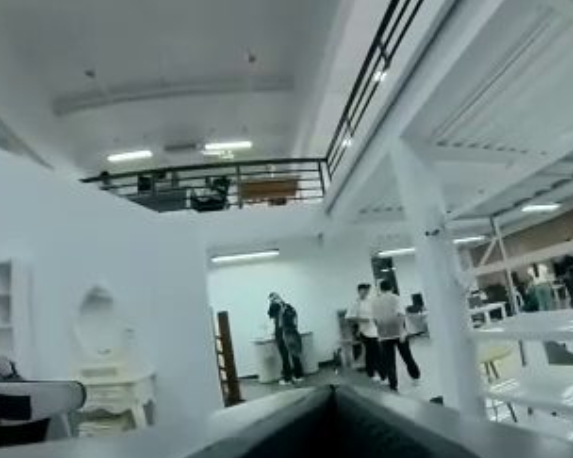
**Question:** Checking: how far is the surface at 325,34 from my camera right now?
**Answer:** Somewhere near 399.0 cm.

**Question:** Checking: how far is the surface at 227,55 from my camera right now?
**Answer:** Somewhere near 525.2 cm.

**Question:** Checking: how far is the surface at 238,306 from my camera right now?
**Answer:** Somewhere near 492.2 cm.

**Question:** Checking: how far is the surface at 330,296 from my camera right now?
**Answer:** Somewhere near 517.6 cm.

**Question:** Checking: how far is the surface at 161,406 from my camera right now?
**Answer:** Somewhere near 224.7 cm.

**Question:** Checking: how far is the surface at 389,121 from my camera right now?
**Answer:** Somewhere near 229.4 cm.

